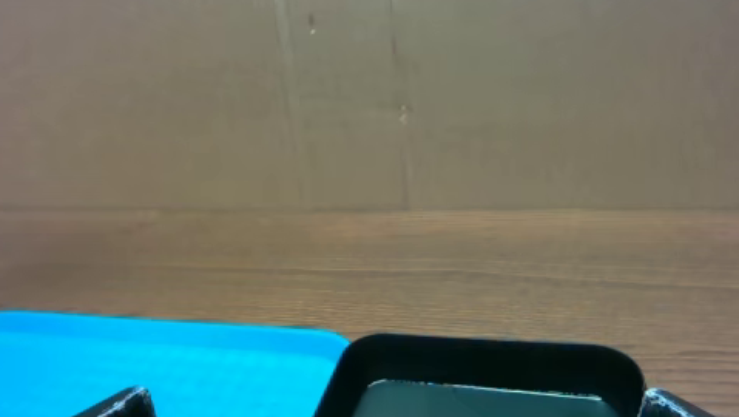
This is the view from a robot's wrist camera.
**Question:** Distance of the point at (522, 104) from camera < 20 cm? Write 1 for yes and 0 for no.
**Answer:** 0

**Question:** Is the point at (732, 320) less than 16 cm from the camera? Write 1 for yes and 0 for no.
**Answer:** 0

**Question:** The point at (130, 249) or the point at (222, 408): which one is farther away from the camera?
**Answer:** point at (130, 249)

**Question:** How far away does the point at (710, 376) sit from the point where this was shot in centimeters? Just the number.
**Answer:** 32.5

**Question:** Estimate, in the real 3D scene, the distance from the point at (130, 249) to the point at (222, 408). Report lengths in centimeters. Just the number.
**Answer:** 36.1

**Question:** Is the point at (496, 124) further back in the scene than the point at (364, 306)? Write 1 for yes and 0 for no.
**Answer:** 1

